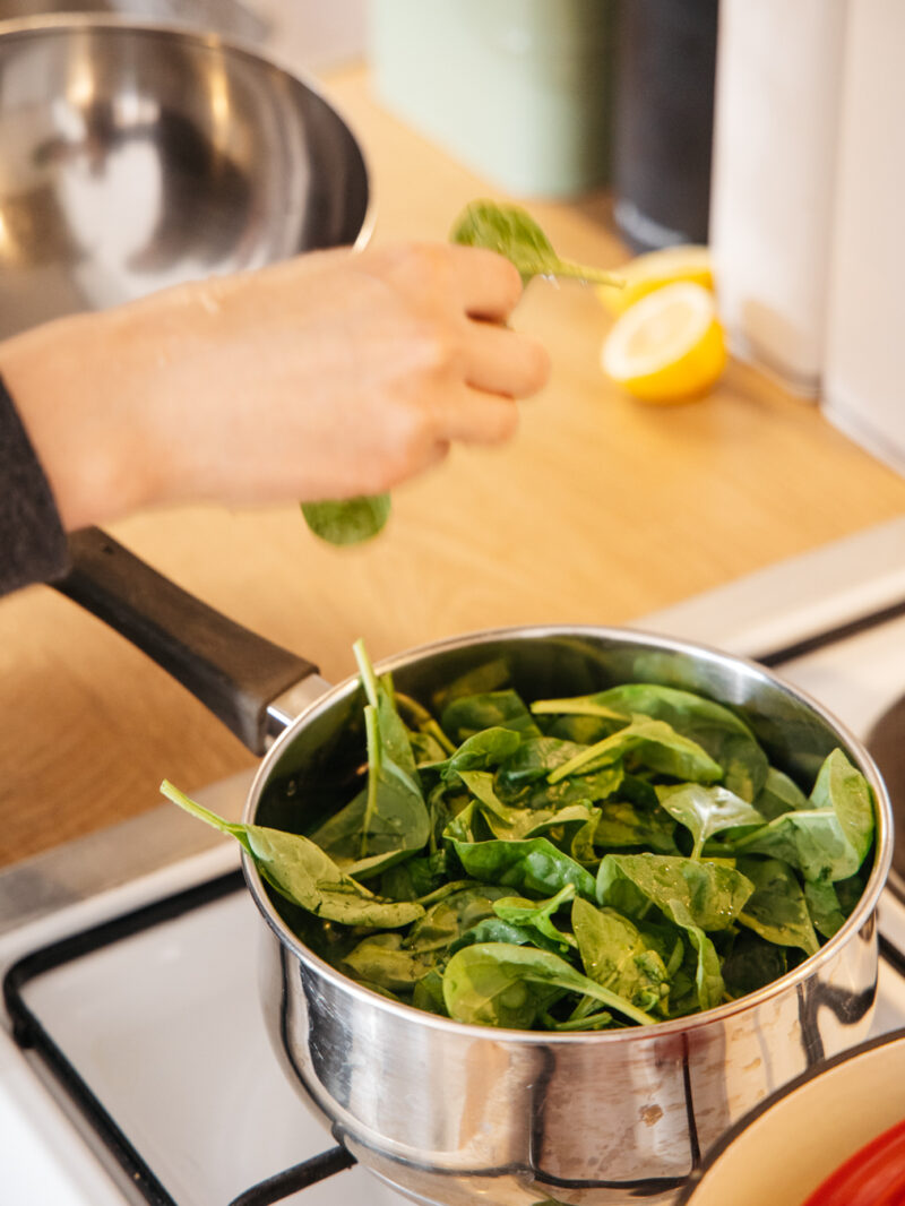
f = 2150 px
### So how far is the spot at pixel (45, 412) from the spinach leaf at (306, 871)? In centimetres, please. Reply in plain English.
The vector from the spot at pixel (45, 412) to the spinach leaf at (306, 871) has a length of 14.4cm.

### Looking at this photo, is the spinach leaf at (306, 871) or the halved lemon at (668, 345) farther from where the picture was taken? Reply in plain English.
Comparing the halved lemon at (668, 345) and the spinach leaf at (306, 871), the more distant object is the halved lemon.

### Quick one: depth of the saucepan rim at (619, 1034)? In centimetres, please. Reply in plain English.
The estimated depth of the saucepan rim at (619, 1034) from the camera is 52.7cm.

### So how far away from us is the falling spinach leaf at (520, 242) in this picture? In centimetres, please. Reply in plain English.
The falling spinach leaf at (520, 242) appears at a camera distance of 67.1cm.

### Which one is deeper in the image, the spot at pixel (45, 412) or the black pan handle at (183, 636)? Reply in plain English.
Checking the black pan handle at (183, 636) against the spot at pixel (45, 412), the farther from the camera turns out to be the black pan handle at (183, 636).

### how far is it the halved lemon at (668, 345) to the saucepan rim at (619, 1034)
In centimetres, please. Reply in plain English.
The real-world distance between the halved lemon at (668, 345) and the saucepan rim at (619, 1034) is approximately 48.2cm.

